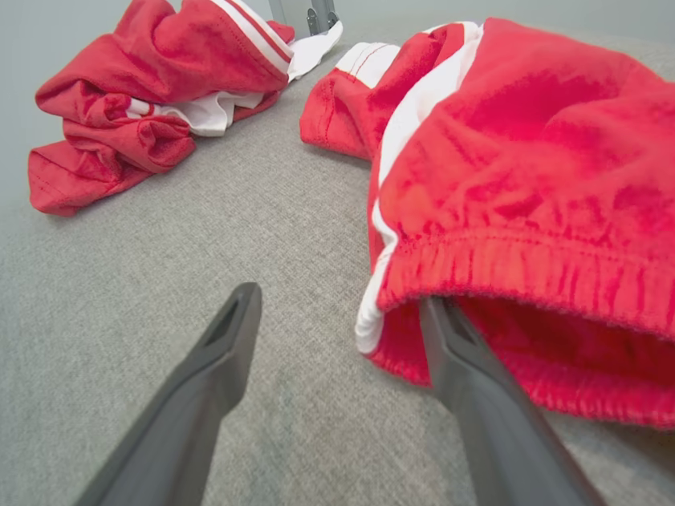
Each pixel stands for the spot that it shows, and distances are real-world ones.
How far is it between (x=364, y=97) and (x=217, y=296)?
4.63 inches

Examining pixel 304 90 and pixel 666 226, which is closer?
pixel 666 226

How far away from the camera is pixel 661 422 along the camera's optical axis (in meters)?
0.088

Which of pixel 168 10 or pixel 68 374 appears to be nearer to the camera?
pixel 68 374

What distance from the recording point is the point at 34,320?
0.196 meters

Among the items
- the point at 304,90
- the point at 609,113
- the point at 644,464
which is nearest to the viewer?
the point at 644,464

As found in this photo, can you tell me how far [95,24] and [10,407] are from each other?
777 millimetres

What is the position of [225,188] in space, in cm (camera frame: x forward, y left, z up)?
(22.3, 6.3, 3.7)

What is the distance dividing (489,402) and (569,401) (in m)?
0.044

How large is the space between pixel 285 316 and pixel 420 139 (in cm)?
8.0

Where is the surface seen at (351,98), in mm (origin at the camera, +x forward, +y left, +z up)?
(200, -7, 78)

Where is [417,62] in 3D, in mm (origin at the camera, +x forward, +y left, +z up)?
(200, -40, 95)

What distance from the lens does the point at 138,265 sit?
0.648ft

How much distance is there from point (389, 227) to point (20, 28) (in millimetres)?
836

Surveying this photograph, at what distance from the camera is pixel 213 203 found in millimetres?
216

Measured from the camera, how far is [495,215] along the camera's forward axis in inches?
3.97

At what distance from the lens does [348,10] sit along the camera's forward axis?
848 millimetres

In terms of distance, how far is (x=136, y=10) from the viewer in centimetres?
24.4

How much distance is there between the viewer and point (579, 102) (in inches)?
5.82

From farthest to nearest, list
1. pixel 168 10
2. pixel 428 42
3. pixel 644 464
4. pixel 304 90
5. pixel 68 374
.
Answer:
pixel 304 90, pixel 168 10, pixel 428 42, pixel 68 374, pixel 644 464

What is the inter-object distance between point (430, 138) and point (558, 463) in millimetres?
97

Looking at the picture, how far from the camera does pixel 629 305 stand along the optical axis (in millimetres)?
78
